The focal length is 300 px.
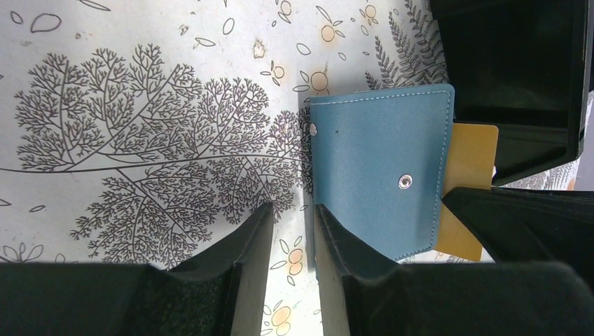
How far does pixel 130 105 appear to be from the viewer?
0.108m

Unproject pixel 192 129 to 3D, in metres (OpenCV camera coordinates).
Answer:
(-0.043, -0.017, 0.123)

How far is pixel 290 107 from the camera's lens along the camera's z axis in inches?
5.82

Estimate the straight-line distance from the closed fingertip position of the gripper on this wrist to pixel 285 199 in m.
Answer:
0.010

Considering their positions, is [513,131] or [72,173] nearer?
[72,173]

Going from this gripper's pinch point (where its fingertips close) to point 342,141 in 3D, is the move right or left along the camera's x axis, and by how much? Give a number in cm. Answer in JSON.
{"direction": "right", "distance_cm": 2.3}

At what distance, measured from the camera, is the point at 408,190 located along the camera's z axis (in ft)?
0.556

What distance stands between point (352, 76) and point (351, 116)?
0.115ft

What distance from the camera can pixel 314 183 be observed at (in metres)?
0.155

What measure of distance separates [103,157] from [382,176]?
127mm

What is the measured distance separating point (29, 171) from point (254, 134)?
0.267 ft

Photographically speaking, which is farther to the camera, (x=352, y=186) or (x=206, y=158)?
(x=352, y=186)

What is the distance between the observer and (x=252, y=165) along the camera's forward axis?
14.2 cm

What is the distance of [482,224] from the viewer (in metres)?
0.169

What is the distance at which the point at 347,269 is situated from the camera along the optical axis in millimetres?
69

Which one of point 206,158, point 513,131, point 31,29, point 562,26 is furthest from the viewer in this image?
point 513,131

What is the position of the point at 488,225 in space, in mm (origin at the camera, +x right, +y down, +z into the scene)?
(106, 30, 167)

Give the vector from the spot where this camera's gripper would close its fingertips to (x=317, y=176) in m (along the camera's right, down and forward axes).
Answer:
(0.012, -0.016, 0.003)

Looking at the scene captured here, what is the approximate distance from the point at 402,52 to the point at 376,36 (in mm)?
26

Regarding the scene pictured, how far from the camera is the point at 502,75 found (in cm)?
19.1

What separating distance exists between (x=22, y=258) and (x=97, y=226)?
22 mm

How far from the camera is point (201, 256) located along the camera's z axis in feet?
0.268

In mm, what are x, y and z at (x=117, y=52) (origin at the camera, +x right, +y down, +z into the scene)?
(-63, -41, 103)

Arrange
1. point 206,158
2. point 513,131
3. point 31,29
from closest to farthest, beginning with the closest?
point 31,29 → point 206,158 → point 513,131

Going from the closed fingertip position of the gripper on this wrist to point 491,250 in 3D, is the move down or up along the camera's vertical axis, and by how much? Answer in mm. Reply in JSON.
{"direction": "down", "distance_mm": 26}

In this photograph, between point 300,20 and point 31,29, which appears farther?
point 300,20

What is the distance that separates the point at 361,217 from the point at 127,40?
132 millimetres
